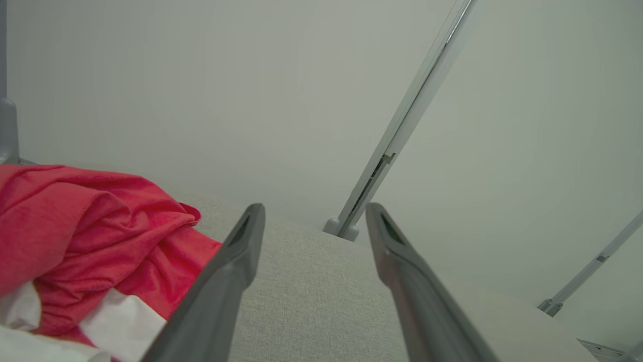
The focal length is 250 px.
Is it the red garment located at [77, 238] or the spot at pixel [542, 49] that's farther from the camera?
The spot at pixel [542, 49] is further.
